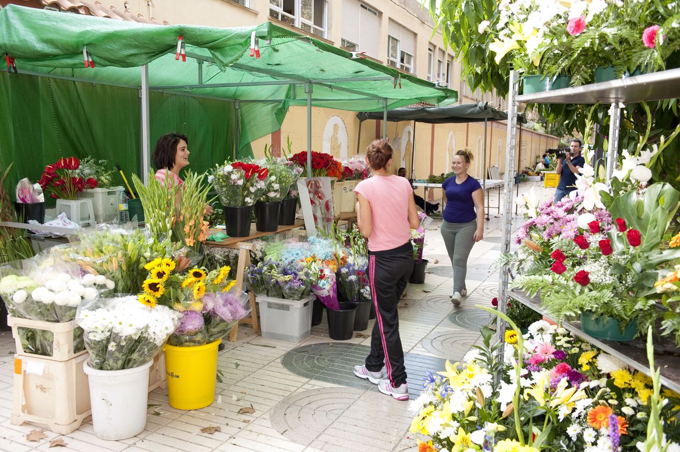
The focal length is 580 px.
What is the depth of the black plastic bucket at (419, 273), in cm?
768.0
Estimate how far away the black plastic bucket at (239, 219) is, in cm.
527.3
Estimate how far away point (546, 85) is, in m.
2.418
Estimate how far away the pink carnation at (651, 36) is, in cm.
185.9
